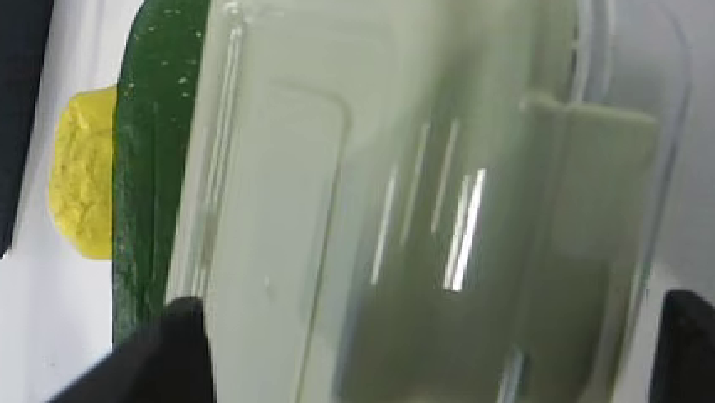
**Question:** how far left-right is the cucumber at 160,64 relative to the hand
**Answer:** 79 mm left

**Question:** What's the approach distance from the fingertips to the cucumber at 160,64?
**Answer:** 149 mm

